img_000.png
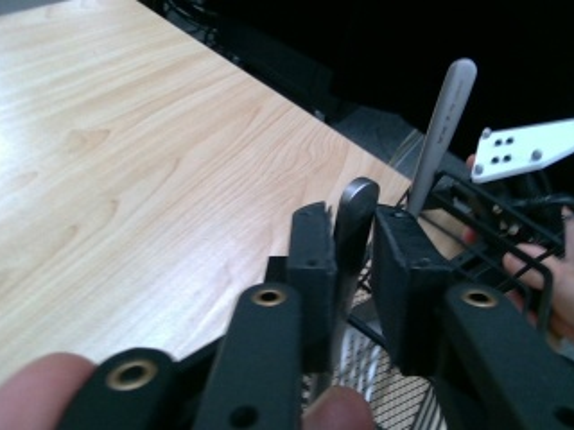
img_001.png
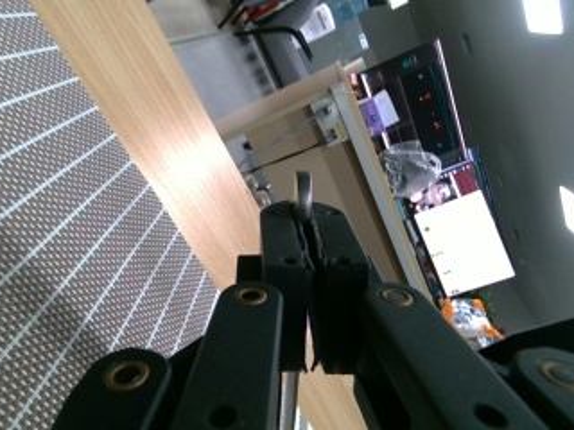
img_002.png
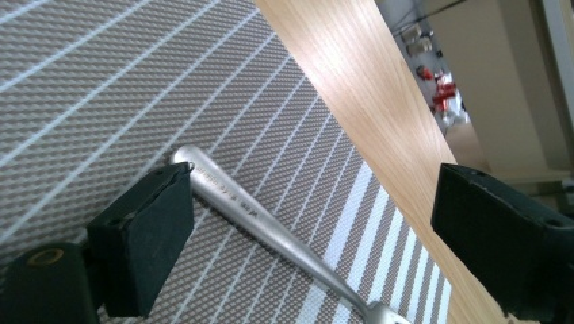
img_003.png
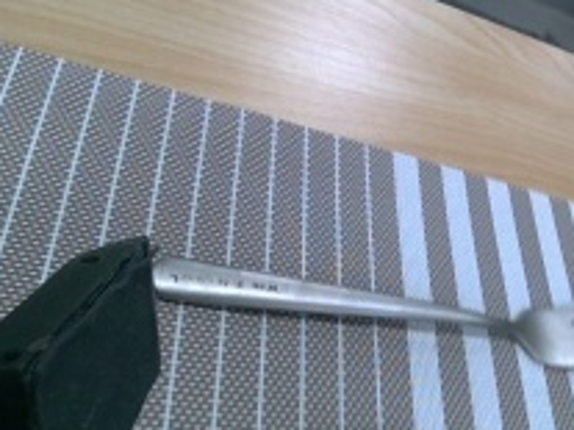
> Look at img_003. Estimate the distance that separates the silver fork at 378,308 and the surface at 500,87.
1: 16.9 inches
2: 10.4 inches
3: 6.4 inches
3
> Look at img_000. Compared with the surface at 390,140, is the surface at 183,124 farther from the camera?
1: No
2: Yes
1
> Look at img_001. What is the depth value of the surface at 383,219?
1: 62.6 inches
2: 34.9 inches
1
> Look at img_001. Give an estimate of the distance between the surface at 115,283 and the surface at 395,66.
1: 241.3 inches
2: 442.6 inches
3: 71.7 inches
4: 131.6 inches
3
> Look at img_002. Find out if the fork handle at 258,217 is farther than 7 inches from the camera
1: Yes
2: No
2
